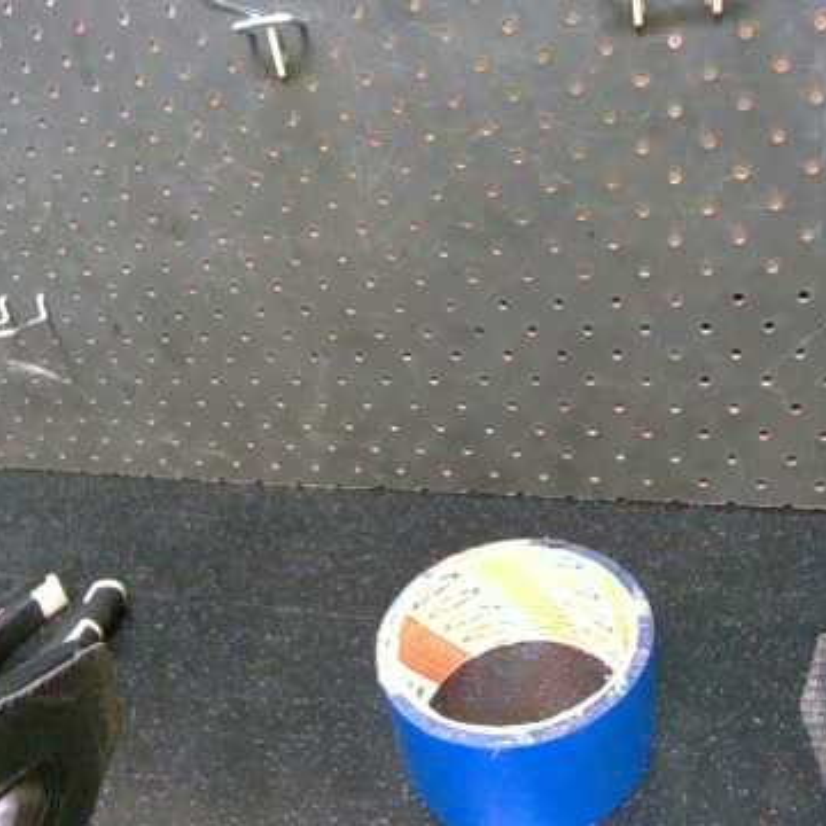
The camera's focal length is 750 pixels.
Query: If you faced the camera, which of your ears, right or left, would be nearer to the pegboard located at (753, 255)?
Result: Left
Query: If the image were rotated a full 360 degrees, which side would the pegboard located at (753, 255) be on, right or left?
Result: Right
